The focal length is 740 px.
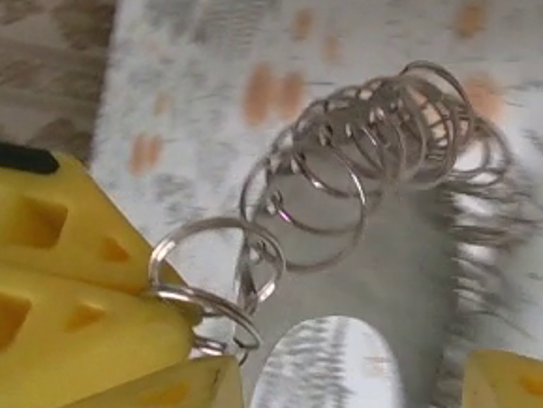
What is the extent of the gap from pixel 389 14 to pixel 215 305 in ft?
0.75

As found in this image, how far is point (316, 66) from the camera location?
0.38 m

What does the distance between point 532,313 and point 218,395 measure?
0.599 feet

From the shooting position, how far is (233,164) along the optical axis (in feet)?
1.50

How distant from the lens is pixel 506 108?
258 millimetres

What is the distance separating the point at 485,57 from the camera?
271 mm

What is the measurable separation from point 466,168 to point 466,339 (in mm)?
62

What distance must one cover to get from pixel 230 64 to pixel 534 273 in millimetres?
292

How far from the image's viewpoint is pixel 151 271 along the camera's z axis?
0.434ft

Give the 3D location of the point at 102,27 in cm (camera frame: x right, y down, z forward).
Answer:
(-18.5, -19.4, 80.9)

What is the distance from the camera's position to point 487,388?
0.08 meters

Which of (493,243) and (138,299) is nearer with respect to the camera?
(138,299)

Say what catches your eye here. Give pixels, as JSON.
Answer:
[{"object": "keys", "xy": [376, 149]}]

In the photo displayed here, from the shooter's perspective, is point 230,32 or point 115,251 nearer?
point 115,251

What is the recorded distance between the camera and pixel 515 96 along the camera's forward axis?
0.26m

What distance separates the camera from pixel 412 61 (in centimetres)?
31.0

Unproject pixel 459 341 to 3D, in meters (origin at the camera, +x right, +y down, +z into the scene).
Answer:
(0.069, 0.050, 0.271)

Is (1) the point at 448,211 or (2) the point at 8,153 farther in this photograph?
(1) the point at 448,211
